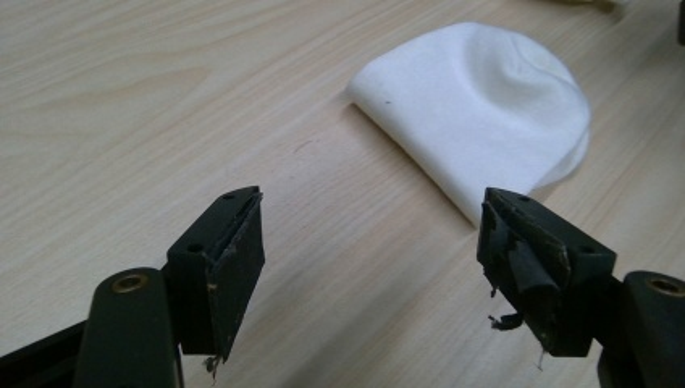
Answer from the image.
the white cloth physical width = 8.6 centimeters
